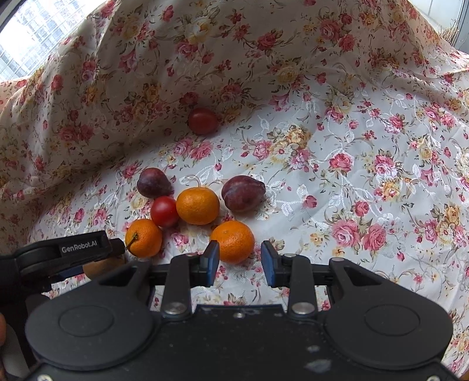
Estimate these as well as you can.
### To correct an aim that landed on the plum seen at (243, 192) when the red cherry tomato seen at (163, 212) was the target, which way in the image should it move, left or right?
left

### Wedging a spacer between the red cherry tomato seen at (163, 212) and the plum, should it be placed just right or left of the red cherry tomato seen at (163, 212) in the image?
right

